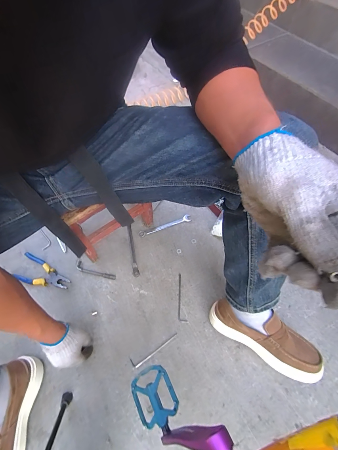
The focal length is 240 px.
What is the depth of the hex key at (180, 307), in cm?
71.1
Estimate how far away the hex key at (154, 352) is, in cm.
63.8
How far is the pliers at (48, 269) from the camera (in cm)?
73.5
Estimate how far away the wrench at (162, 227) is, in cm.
82.7
